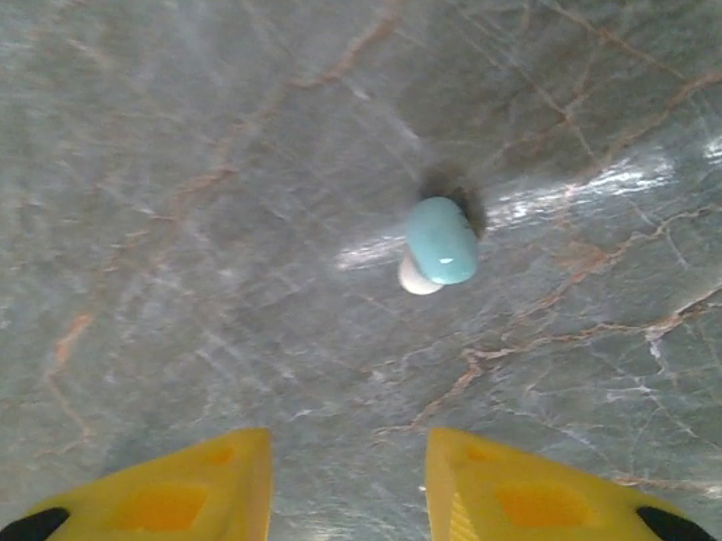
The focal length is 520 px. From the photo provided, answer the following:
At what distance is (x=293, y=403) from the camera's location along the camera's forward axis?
199mm

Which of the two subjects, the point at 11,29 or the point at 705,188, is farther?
the point at 11,29

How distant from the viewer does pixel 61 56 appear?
0.135 m

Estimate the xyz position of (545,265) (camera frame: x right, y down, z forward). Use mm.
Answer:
(45, -1, 128)

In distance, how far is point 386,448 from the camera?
19.8cm

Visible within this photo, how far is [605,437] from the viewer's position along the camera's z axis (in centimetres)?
15.8

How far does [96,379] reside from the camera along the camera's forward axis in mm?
240

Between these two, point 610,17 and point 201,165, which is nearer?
point 610,17

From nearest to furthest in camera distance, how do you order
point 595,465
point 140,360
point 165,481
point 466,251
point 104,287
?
point 165,481 < point 466,251 < point 595,465 < point 104,287 < point 140,360

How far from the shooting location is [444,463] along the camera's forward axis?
0.077 metres

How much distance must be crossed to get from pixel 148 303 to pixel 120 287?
0.039ft

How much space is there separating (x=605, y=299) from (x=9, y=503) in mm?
493

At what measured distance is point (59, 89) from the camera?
0.142m

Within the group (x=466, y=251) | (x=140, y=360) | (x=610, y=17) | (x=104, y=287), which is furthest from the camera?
(x=140, y=360)

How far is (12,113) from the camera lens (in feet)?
0.503

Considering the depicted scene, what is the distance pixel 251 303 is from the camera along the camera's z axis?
17.2cm

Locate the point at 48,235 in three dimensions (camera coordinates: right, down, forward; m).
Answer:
(-0.114, -0.013, 0.185)

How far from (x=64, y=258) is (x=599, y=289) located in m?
0.180

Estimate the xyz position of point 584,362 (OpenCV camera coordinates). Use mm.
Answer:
(60, 25, 143)

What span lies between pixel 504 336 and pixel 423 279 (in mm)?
34

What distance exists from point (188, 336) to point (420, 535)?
0.134m

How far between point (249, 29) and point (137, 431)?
0.711 feet

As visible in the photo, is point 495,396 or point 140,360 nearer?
point 495,396
